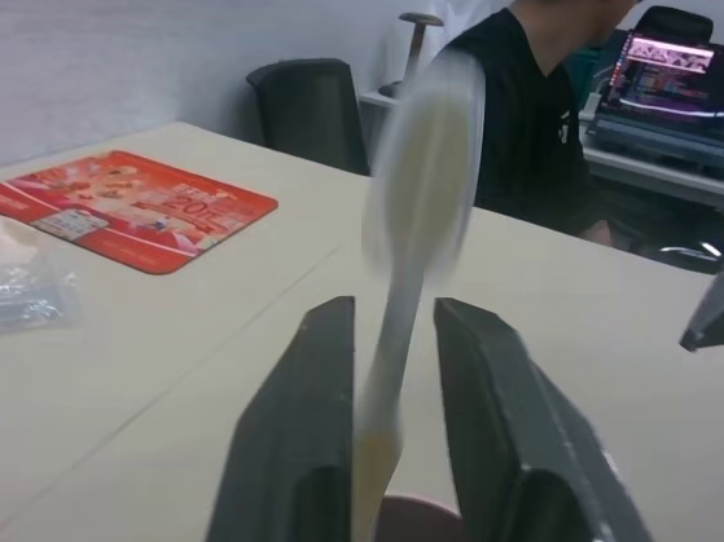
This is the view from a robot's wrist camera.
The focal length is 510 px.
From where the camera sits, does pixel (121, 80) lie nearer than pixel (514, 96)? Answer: Yes
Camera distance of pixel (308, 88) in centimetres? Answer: Approx. 98.7 centimeters
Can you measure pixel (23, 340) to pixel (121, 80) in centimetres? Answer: Approx. 49.0 centimeters
